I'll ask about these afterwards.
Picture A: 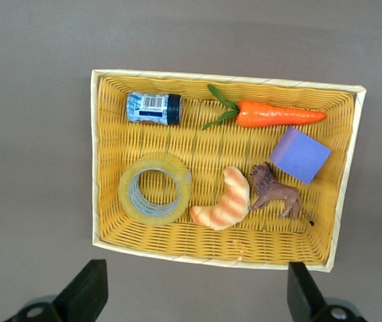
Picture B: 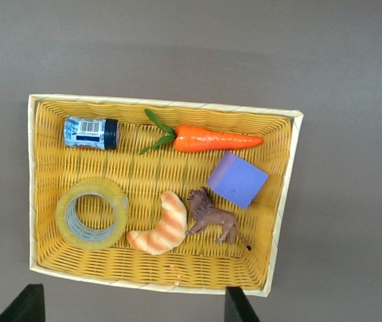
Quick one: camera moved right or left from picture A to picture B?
right
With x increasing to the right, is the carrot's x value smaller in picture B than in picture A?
yes
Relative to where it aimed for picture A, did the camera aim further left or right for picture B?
right
